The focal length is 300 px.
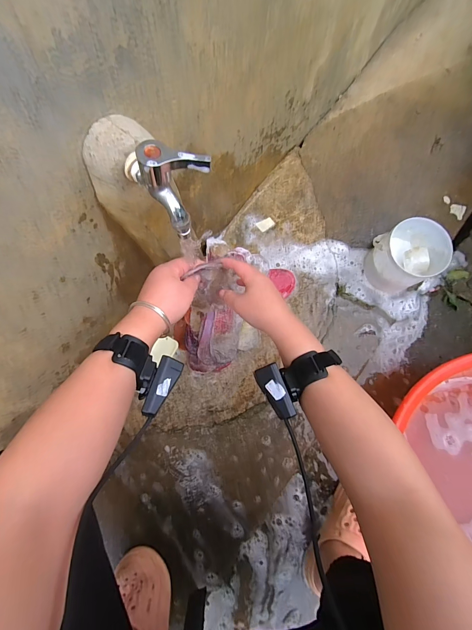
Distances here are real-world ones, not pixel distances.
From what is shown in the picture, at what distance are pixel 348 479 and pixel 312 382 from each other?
0.104m

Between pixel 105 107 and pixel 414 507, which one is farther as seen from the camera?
pixel 105 107

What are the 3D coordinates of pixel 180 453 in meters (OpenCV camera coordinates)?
(-0.119, 0.298, 0.642)

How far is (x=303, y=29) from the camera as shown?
0.492m

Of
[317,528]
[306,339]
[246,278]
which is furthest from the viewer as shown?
[317,528]

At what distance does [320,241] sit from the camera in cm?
73.3

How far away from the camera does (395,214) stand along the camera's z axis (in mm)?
762

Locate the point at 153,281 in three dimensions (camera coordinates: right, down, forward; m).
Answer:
(-0.105, -0.043, 0.381)

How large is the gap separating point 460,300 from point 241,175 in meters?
0.583

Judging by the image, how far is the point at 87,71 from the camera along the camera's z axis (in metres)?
0.258

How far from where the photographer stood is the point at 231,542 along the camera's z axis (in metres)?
0.614

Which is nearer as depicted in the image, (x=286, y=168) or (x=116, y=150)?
(x=116, y=150)

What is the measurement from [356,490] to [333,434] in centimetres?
5.4

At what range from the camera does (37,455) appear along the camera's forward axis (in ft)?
0.765

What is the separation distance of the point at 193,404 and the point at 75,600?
339 mm

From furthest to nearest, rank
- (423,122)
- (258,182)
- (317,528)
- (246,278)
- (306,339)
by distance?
1. (423,122)
2. (258,182)
3. (317,528)
4. (246,278)
5. (306,339)

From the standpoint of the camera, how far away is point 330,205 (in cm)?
76.2

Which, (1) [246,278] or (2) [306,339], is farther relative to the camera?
(1) [246,278]

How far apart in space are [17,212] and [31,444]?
210 mm

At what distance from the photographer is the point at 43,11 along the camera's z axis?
0.694 ft

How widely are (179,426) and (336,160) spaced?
76.8 cm

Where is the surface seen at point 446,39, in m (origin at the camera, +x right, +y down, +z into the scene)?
(0.609, -0.798, 0.865)

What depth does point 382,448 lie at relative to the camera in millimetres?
297
